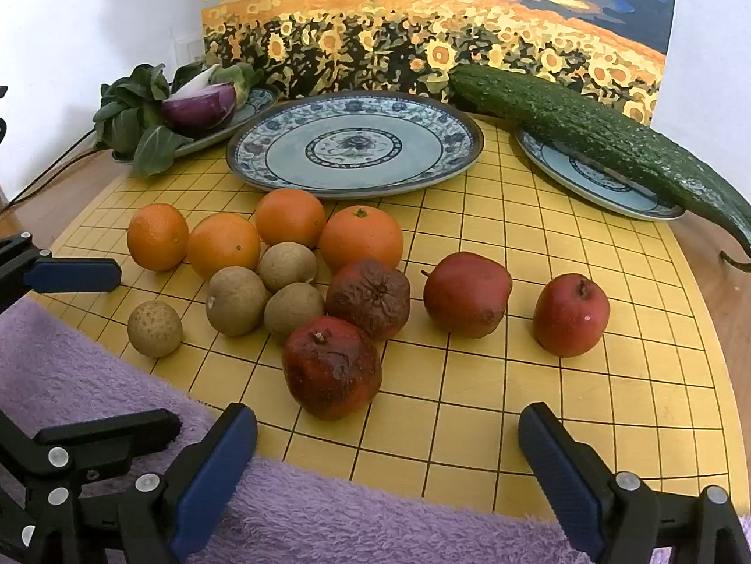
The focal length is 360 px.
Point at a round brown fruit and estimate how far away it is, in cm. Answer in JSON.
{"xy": [330, 361], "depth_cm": 10.0}
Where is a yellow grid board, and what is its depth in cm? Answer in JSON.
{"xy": [651, 398], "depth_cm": 12.1}
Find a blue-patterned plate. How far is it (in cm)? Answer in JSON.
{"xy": [334, 145], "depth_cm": 23.4}
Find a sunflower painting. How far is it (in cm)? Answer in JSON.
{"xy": [330, 3], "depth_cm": 25.0}
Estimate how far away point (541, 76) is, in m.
0.259
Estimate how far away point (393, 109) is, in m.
0.271
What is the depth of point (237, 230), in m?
0.139
